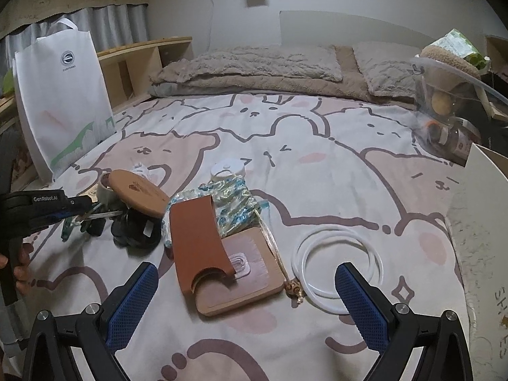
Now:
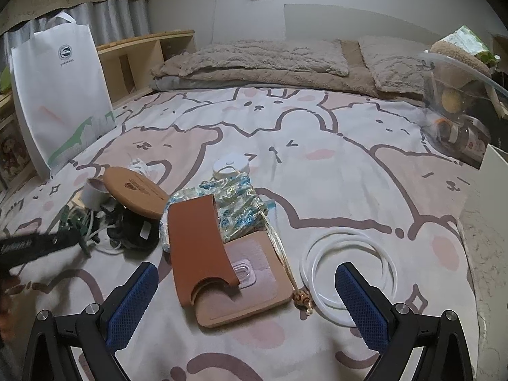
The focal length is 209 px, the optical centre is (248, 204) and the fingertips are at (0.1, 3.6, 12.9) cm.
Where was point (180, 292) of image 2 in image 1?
[181, 281]
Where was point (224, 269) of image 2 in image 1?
[222, 261]
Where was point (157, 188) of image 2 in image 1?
[158, 190]
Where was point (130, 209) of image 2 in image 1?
[135, 208]
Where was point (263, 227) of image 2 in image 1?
[257, 224]
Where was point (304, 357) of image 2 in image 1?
[294, 341]
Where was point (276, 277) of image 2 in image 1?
[268, 269]
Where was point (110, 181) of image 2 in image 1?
[115, 182]
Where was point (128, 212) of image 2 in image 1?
[132, 212]
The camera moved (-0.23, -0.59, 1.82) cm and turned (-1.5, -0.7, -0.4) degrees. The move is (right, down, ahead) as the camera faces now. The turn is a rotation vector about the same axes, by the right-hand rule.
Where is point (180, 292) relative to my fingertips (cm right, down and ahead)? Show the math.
Match in image 1: (181, 281)
Lens distortion: significant, but it mostly cancels in the depth
Without the rotation = (181, 281) rotated by (1.5, 0.7, 0.4) degrees = (184, 274)
Parallax in y = 274 - 292 = -18 px
Pixels from centre = 274 - 204 = 70 px
Depth = (focal length * move down - pixels from centre * move ahead) / parallax = (209 * (-0.59) - 70 * 1.82) / (-18) = (-123.31 - 127.4) / (-18) = -250.71 / (-18) = 13.9 cm
Right of the camera: about -5.0 cm
Down from the camera: about 6.5 cm
Offset = (right, down, depth) - fingertips = (-5.0, 6.5, 13.9) - (0.1, 3.6, 12.9) = (-5.1, 2.9, 1.0) cm
Between the fingers? no
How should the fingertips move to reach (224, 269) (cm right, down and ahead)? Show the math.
Match in image 1: (222, 261)
Lens distortion: too large to triangulate
Depth by eye: about 14.2 cm
Right of the camera: about -1.6 cm
Down from the camera: about 4.7 cm
Offset = (right, down, depth) - fingertips = (-1.6, 4.7, 14.2) - (0.1, 3.6, 12.9) = (-1.7, 1.1, 1.3) cm
Between the fingers? maybe
